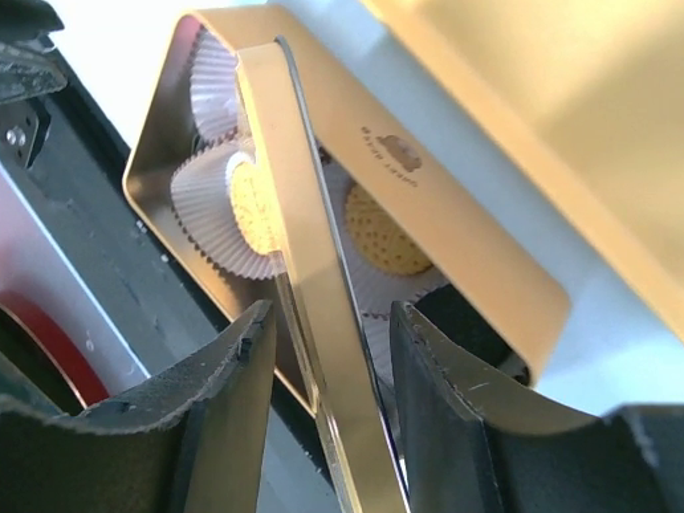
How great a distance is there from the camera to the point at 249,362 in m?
0.106

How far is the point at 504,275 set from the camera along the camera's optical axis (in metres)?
0.198

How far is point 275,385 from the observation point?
0.352 m

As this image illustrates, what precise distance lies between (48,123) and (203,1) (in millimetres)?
194

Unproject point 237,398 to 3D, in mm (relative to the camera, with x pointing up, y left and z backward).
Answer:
(-26, 19, -95)

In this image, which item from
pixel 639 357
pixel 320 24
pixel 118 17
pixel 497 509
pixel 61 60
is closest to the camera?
pixel 497 509

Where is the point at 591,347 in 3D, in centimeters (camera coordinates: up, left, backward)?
(-3.7, -10.0, -20.8)

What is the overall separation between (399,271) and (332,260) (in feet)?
0.320

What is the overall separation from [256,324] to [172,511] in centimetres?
6.2

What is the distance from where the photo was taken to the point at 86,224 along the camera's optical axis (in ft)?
1.298

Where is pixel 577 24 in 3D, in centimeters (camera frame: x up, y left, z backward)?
(7.4, -7.5, -16.5)

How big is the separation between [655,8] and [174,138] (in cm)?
20.0

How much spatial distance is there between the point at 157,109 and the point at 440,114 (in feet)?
0.412

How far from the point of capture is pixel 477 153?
7.99 inches

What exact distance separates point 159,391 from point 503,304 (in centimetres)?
13.5

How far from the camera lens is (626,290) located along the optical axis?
19.2cm

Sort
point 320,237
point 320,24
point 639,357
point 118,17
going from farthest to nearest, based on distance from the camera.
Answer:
point 118,17
point 320,24
point 639,357
point 320,237

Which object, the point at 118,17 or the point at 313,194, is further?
the point at 118,17

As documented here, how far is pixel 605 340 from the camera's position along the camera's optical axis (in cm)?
20.4

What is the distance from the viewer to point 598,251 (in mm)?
179

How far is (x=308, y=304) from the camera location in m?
0.125

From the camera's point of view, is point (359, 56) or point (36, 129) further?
point (36, 129)

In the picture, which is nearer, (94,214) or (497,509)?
(497,509)
